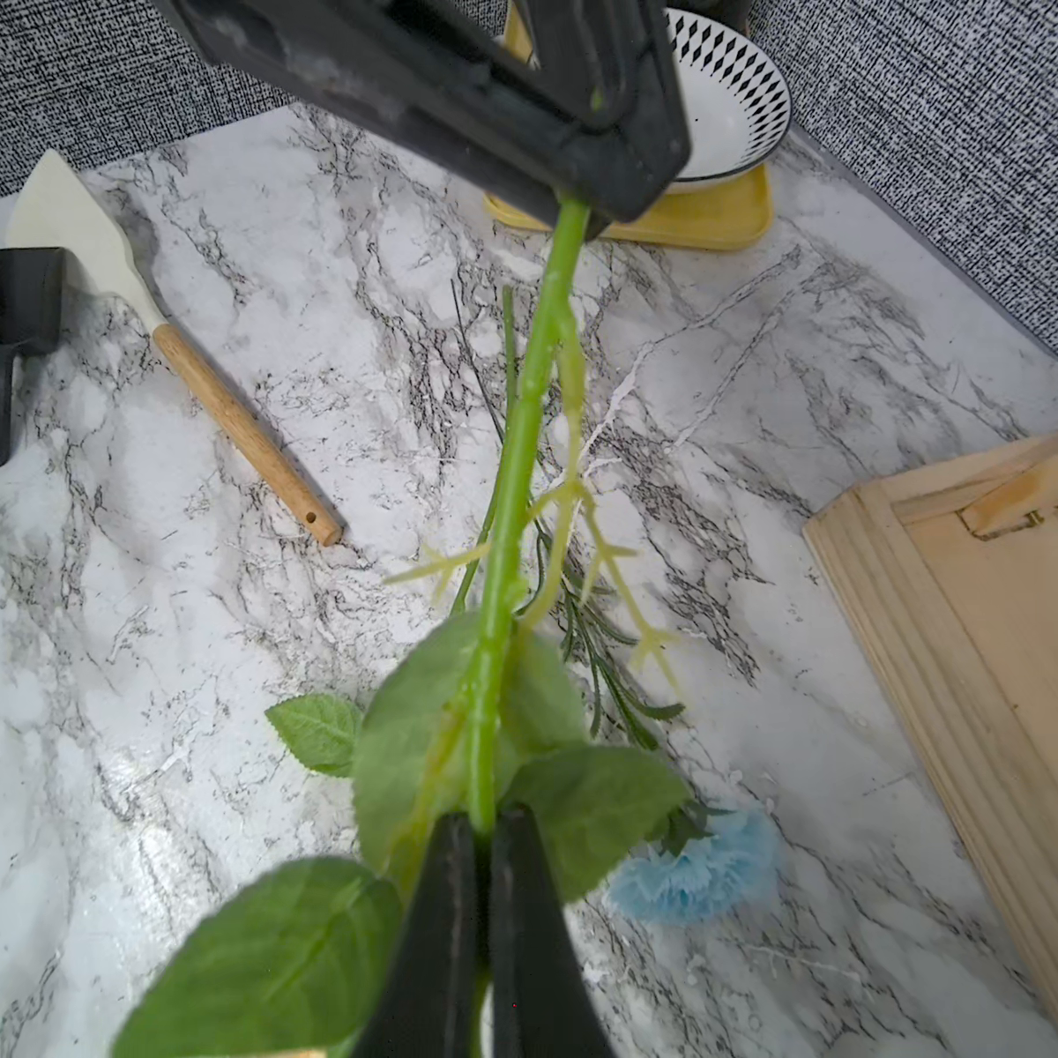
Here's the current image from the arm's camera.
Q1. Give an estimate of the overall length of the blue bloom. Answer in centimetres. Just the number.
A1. 7.0

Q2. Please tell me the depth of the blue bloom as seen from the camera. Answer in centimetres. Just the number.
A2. 22.9

